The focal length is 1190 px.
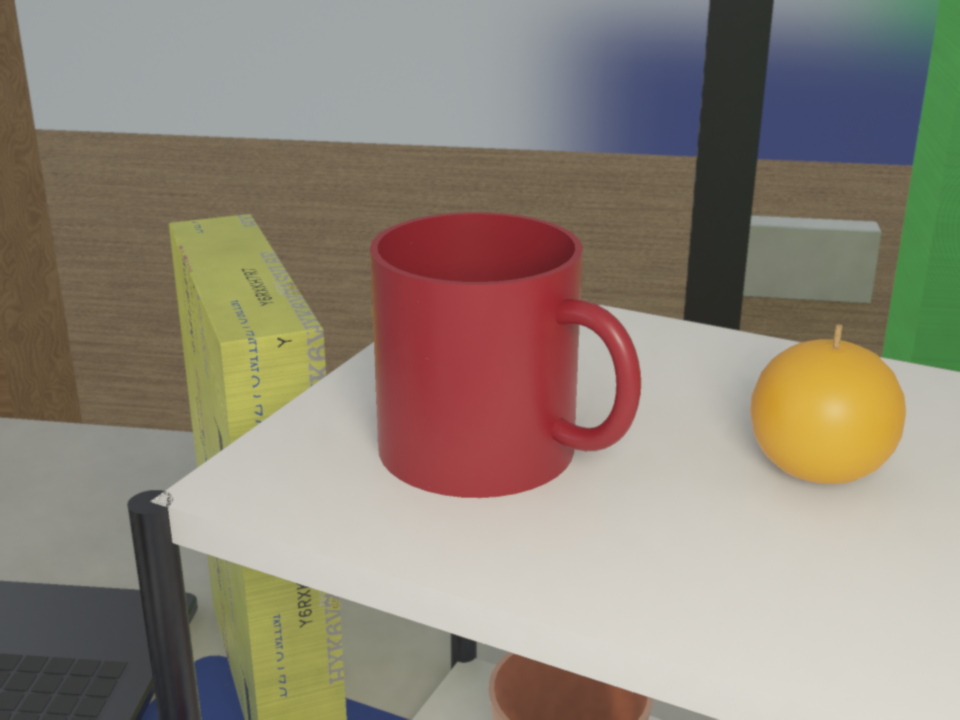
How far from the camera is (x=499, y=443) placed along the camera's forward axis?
48.0 cm

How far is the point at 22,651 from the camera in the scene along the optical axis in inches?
33.14

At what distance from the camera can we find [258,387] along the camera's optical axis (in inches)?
24.50

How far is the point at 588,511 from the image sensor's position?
48.2cm

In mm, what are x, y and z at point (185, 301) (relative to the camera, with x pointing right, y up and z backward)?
(-185, 37, -748)

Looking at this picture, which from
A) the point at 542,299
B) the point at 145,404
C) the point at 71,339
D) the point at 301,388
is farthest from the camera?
the point at 71,339

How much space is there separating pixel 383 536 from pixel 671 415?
162 millimetres

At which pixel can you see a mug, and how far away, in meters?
[487,353], 0.462 meters

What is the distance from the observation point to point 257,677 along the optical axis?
698mm

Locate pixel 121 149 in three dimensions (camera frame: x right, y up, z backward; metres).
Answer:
(-1.507, 0.885, -5.013)

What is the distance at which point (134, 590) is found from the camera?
906mm

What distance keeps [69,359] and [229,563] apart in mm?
1684

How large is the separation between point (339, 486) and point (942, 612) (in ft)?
0.781

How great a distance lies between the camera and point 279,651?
2.283 feet

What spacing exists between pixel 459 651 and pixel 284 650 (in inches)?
6.37

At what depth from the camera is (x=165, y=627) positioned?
50.4 cm

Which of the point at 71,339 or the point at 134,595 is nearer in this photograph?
the point at 134,595
